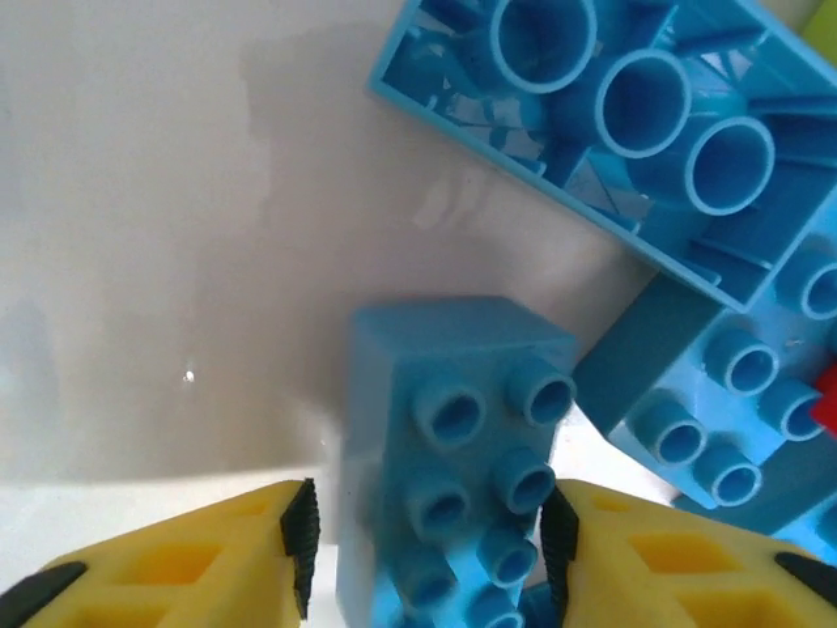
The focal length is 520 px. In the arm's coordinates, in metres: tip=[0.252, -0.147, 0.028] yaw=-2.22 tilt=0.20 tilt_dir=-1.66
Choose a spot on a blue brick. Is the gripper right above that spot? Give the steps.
Blue brick: pixel (451, 446)
Going straight down, the gripper lands at: (427, 504)
Error right in the picture ≈ 0.000 m
Error up in the picture ≈ 0.024 m
Picture right, in the arm's axes = (cos(yaw), sin(yaw)) = (cos(-2.22), sin(-2.22)) = (-0.605, -0.797)
Picture up, in the arm's axes = (-sin(yaw), cos(yaw)) = (0.797, -0.605)
Move = error right × picture right + error up × picture up = 0.000 × (-0.605, -0.797) + 0.024 × (0.797, -0.605) = (0.019, -0.015) m
Goal = tip + move = (0.252, -0.147) + (0.019, -0.015) = (0.271, -0.162) m
Length of the move = √(0.019² + (-0.015)²) = 0.024 m
Lined up (within 0.02 m)? 0.024 ≥ 0.02, so no
